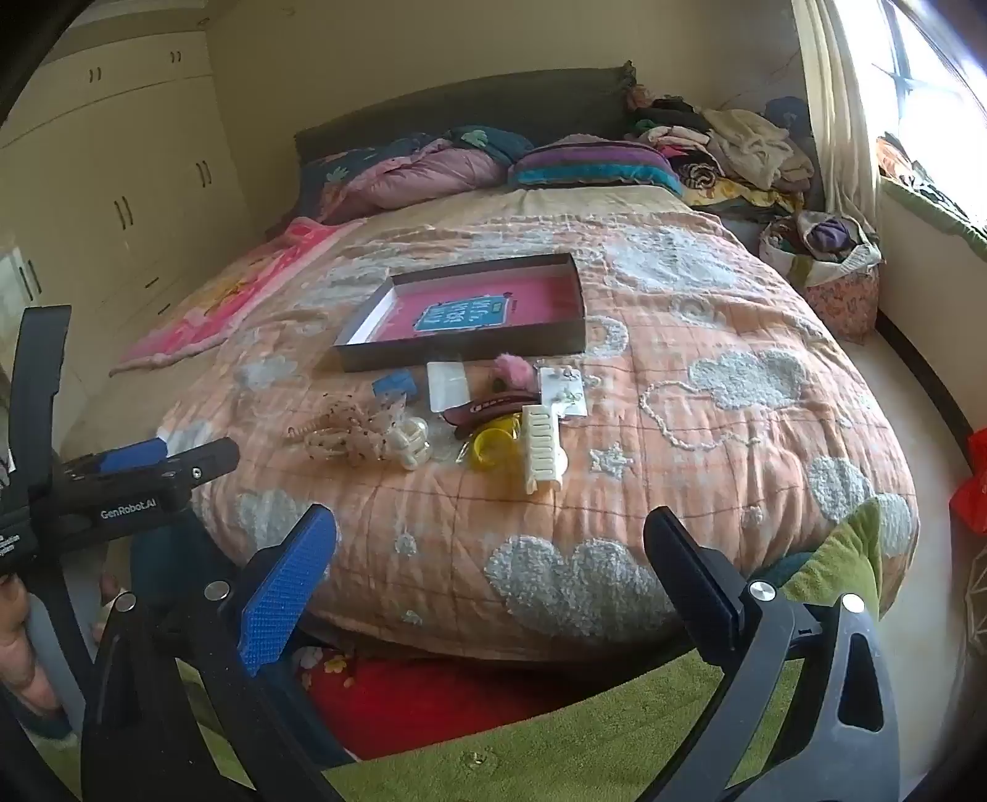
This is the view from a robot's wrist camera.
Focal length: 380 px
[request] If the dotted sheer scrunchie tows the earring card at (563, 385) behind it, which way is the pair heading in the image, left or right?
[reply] left
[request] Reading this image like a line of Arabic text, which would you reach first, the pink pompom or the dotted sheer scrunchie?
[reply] the pink pompom
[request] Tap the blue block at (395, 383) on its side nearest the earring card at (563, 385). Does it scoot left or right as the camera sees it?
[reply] left
